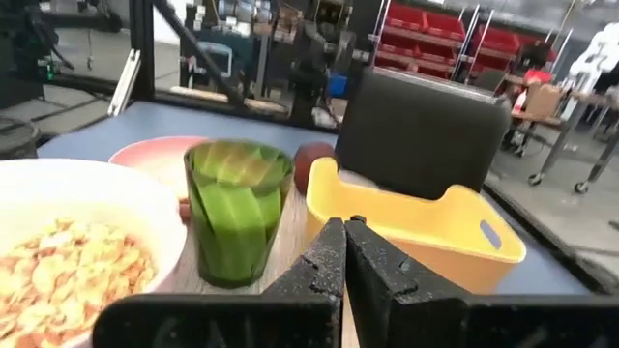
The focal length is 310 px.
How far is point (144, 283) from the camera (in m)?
0.20
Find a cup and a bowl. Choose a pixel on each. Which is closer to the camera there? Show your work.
Cup: at (239, 170), depth ≈ 29.4 cm
Bowl: at (100, 192), depth ≈ 23.4 cm
Compare the depths: 23.4 < 29.4
Answer: bowl
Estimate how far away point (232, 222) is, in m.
0.23
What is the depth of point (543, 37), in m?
3.66
